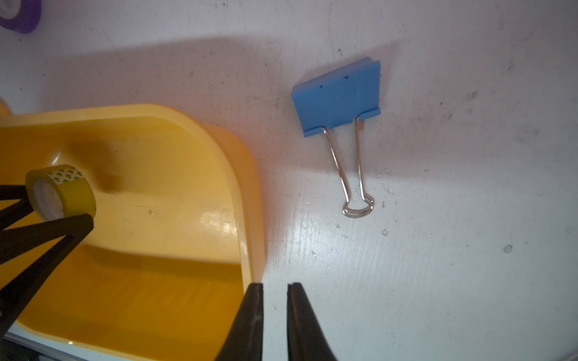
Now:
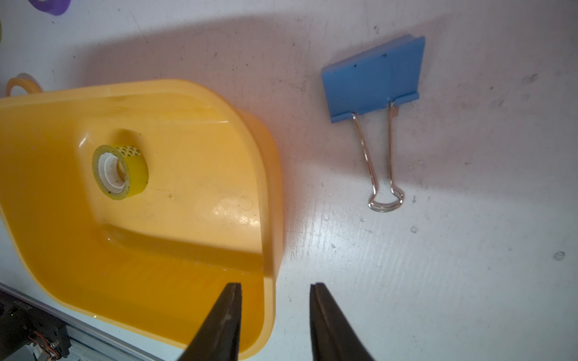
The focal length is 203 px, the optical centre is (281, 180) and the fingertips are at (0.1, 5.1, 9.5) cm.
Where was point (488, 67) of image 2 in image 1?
[437, 86]
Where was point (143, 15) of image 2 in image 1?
[117, 35]
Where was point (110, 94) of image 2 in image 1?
[84, 117]
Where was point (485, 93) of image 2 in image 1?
[436, 108]
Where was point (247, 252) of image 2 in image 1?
[229, 264]
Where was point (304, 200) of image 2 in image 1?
[283, 210]
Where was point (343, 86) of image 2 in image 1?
[312, 105]
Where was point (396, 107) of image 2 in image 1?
[361, 121]
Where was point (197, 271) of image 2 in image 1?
[181, 286]
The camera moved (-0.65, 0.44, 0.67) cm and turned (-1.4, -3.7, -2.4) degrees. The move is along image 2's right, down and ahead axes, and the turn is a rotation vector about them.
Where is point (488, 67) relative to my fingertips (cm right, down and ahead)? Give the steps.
Same point in image 1: (437, 86)
Lens distortion: small
Corrected for the turn = (437, 86) rotated by (1.4, 3.7, 2.4) degrees = (465, 82)
Shift in x = 465 - 488 = -23 px
Pixels from centre = 465 - 281 = 184 px
Depth = (focal length * move right - pixels from centre * move ahead) / shift = (203 * (-0.65) - 184 * 0.67) / (-23) = (-131.95 - 123.28) / (-23) = -255.23 / (-23) = 11.1 cm
Right of the camera ≈ 11.4 cm
Down from the camera ≈ -5.8 cm
From the fingertips = (right, down, depth) - fingertips = (11.4, -5.8, 11.1) - (0.1, 5.1, 9.5) = (11.3, -10.9, 1.6) cm
Between the fingers? no
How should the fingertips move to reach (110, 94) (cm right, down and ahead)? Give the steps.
Same point in image 1: (84, 117)
Lens distortion: small, but non-square pixels can throw off triangulation
Depth ≈ 10.8 cm
Right of the camera ≈ -9.1 cm
Down from the camera ≈ -4.3 cm
From the fingertips = (right, down, depth) - fingertips = (-9.1, -4.3, 10.8) - (0.1, 5.1, 9.5) = (-9.2, -9.4, 1.3) cm
Between the fingers? no
